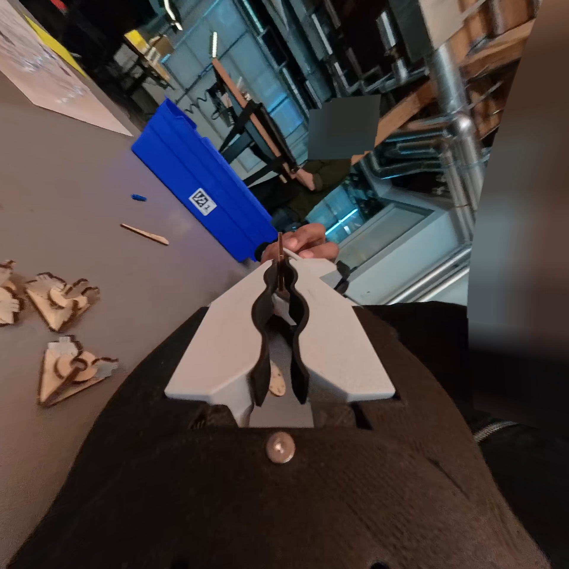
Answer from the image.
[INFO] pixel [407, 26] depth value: 201.2 centimeters.
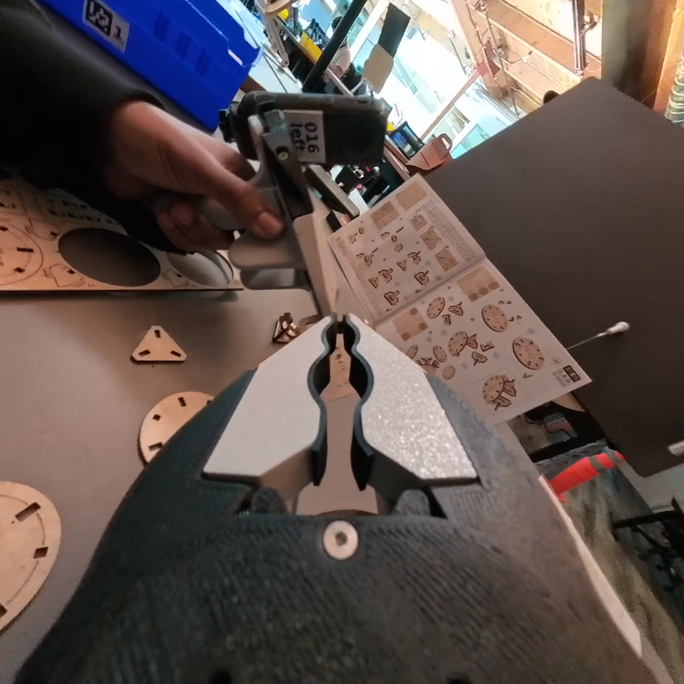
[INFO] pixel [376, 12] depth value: 464.7 centimeters.
